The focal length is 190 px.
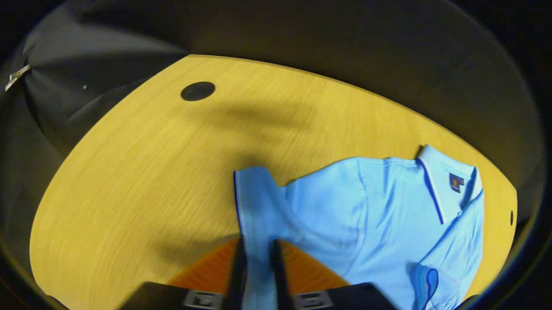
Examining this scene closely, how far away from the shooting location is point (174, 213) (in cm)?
15.2

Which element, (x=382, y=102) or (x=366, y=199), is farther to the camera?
(x=382, y=102)

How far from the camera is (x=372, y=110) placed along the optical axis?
0.246 meters

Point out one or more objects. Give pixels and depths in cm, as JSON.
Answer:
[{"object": "shirt", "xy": [384, 212], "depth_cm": 16.9}, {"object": "table", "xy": [137, 170], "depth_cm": 17.1}]

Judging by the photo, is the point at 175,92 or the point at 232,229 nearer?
the point at 232,229

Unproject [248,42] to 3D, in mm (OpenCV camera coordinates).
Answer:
(-39, -208, 253)

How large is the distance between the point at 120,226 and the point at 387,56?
0.397 metres

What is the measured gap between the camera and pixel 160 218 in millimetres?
147

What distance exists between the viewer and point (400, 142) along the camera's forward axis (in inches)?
8.69

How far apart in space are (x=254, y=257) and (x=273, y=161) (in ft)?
0.356

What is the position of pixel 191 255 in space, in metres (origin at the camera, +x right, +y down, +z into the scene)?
(-0.073, 0.101, 0.133)

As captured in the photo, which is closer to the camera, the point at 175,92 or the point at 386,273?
the point at 386,273

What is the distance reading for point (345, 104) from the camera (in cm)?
24.7

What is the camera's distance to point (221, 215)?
0.158 meters

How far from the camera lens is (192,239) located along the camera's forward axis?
141mm

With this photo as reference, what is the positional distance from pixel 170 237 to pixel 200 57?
34.8cm

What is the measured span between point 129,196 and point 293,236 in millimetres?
176

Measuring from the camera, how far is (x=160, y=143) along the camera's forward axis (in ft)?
0.633
